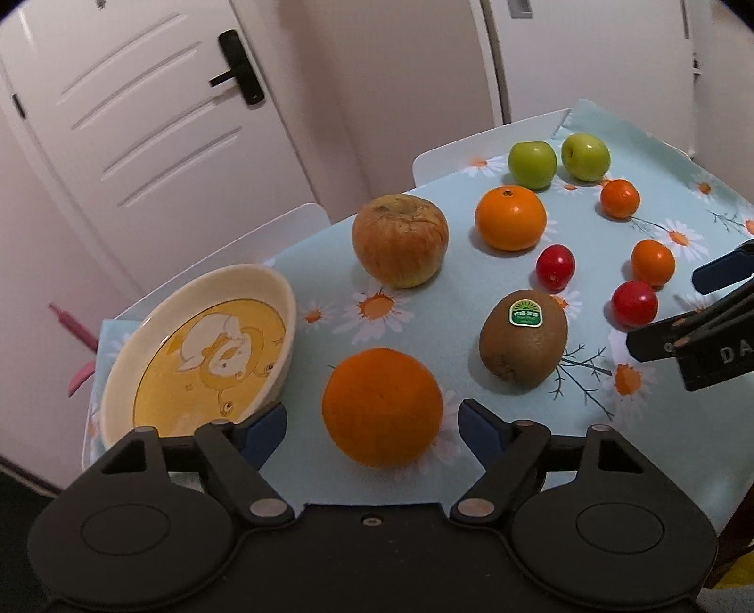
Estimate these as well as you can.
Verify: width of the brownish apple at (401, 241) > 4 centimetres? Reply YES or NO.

YES

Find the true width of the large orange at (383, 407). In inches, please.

2.4 inches

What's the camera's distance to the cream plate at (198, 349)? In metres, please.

0.284 metres

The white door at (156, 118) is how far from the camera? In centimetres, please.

79.9 centimetres

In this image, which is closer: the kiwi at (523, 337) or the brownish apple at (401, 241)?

the kiwi

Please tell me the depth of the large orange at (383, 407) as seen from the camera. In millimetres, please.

156 millimetres

